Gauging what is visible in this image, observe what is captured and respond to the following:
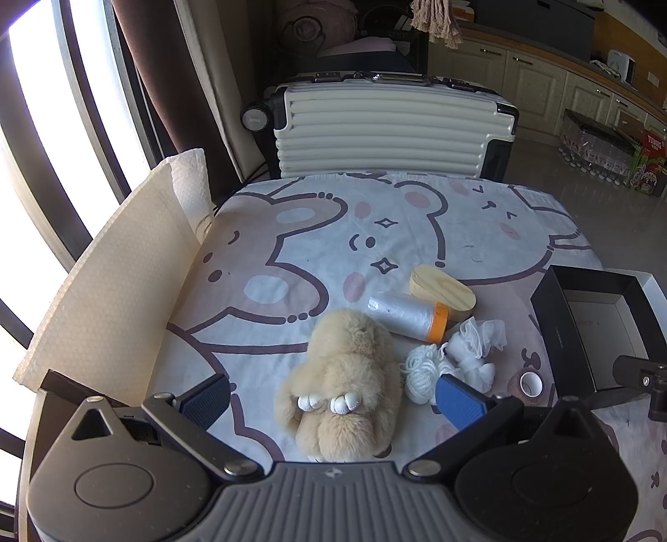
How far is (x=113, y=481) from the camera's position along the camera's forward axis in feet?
0.15

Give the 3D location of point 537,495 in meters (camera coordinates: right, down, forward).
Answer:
(0.041, 0.038, 0.044)

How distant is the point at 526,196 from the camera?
50.5cm

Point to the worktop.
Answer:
(417,233)

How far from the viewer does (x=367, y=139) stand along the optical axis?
547 millimetres

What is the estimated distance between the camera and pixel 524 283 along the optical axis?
40.1 centimetres

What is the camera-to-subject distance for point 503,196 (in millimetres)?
524

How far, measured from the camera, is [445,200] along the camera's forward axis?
1.716 feet

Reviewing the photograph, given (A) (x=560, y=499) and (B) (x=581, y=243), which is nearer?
(A) (x=560, y=499)

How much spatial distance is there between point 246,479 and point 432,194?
571 mm

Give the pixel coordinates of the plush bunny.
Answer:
(346,375)

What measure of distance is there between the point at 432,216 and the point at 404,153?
0.16 meters

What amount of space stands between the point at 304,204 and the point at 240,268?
0.545ft

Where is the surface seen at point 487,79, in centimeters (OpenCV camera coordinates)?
(100.1, -147.4, 144.2)

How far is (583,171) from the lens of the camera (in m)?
1.57

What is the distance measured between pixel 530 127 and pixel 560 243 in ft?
6.59

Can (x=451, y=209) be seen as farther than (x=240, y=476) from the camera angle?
Yes

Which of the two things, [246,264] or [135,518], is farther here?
[246,264]

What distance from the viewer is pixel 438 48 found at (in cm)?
132.8
